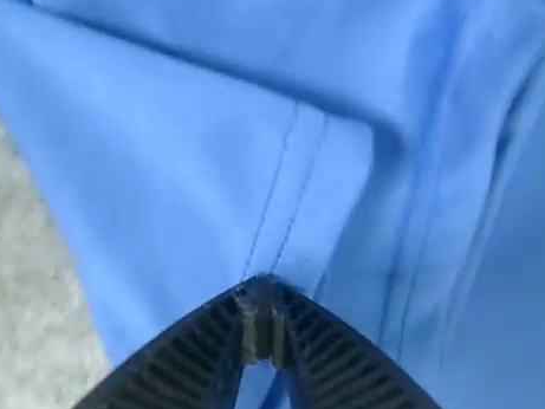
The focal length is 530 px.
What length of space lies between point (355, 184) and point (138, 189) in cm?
5.4

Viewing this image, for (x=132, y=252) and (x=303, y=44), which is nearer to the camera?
(x=303, y=44)

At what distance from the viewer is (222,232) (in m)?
0.136

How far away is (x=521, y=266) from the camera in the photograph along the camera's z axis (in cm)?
13.3

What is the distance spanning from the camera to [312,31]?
117 millimetres

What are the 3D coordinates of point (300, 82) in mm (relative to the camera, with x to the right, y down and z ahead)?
(6, -28, 121)

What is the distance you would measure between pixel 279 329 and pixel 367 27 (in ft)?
0.226

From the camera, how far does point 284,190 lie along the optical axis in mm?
128

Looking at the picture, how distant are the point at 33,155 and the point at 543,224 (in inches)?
4.93

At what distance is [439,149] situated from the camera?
12.1cm

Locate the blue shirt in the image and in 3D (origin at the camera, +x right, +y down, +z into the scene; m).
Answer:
[272, 137], at (0.000, -0.016, 0.124)

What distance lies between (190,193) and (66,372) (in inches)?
2.96

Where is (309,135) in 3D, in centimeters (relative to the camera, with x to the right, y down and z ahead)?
(0.8, -1.6, 12.3)

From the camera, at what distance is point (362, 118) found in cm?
12.2

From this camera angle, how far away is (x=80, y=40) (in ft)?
0.396

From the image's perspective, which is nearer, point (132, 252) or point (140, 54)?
point (140, 54)

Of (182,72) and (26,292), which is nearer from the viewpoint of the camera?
(182,72)

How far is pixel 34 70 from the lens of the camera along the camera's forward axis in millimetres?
124
